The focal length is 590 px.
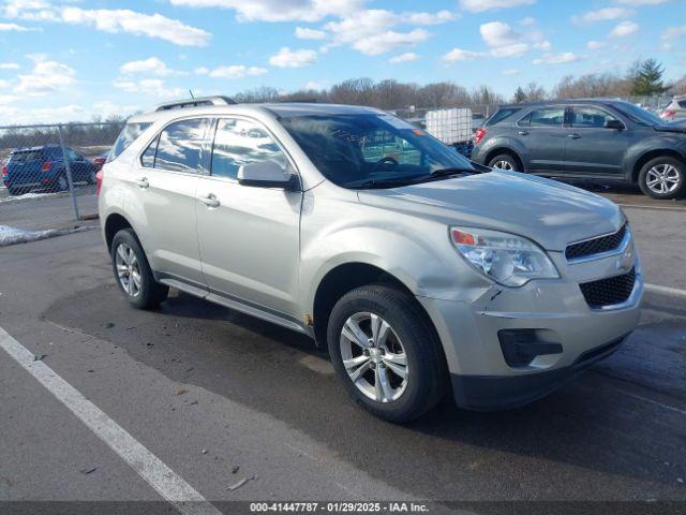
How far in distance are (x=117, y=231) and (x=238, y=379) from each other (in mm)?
2636

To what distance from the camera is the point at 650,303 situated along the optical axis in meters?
5.20

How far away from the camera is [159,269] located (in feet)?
17.2

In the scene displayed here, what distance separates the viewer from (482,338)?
2.90 metres

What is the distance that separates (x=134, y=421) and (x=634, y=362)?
132 inches

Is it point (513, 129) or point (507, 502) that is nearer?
point (507, 502)

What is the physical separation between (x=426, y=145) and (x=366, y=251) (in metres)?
1.67

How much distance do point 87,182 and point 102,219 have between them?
560 inches

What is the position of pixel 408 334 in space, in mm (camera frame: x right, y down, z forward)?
(349, 406, 3115)

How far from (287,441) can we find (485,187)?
197 centimetres

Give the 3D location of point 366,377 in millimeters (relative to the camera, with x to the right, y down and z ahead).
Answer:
(140, 728, 3582)

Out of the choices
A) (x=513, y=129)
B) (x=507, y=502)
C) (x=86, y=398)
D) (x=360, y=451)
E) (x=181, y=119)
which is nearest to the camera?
(x=507, y=502)

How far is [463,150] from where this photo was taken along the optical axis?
15445mm

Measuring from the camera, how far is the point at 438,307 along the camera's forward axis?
2988 mm

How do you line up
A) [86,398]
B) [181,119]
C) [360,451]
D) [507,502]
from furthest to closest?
[181,119], [86,398], [360,451], [507,502]

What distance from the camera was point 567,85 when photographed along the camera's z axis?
78.2 meters

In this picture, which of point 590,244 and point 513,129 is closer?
point 590,244

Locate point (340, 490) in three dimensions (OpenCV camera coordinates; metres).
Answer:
(-0.01, 1.13, 2.85)

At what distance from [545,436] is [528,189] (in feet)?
5.00

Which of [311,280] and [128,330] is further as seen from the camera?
[128,330]

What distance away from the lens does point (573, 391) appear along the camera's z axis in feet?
12.3

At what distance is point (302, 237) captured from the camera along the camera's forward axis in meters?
3.73

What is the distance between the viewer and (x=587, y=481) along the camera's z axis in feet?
9.27
